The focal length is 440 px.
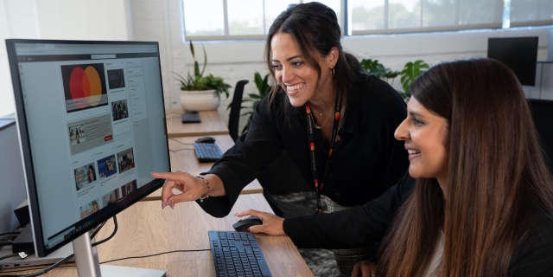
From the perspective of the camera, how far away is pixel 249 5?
434 cm

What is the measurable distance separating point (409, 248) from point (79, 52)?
84 centimetres

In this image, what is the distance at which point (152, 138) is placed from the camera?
1.03 m

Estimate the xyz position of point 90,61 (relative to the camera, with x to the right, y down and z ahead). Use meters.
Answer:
(-0.34, -0.14, 0.81)

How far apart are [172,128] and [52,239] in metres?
2.19

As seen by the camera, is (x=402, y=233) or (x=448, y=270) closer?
(x=448, y=270)

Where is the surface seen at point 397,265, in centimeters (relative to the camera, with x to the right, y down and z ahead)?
(30, 32, 110)

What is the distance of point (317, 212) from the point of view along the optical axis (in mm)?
1589

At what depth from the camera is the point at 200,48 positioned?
423 centimetres

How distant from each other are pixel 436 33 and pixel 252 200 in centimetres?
374

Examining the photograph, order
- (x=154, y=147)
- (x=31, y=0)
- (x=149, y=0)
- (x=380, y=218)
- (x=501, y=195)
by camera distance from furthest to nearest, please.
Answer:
1. (x=149, y=0)
2. (x=31, y=0)
3. (x=380, y=218)
4. (x=154, y=147)
5. (x=501, y=195)

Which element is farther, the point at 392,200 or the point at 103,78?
the point at 392,200

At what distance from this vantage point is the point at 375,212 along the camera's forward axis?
4.08 ft

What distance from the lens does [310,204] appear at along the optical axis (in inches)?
137

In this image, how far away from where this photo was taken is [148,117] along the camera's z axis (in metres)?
1.01

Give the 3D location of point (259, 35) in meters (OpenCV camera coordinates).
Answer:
(-0.17, -1.02, 4.37)

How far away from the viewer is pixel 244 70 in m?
4.39

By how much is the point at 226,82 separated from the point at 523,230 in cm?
375

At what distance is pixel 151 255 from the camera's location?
1.09 metres

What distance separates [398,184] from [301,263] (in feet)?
1.28

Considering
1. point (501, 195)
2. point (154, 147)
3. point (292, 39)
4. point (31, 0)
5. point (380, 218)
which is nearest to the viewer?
point (501, 195)

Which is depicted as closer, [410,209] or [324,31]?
[410,209]

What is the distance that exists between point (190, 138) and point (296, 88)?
1.19m
